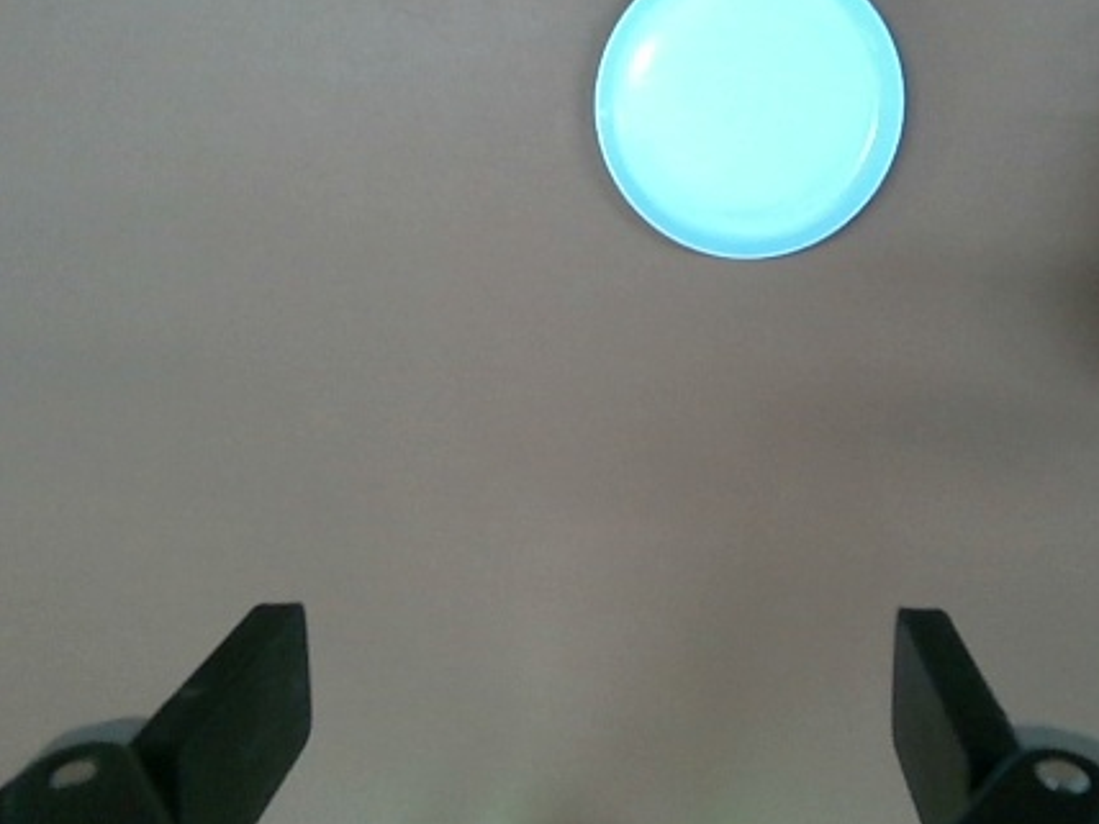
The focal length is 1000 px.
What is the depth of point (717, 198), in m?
0.625
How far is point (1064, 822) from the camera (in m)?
0.097
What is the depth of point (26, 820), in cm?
9.8
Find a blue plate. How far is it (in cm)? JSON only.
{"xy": [748, 73], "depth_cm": 60.9}
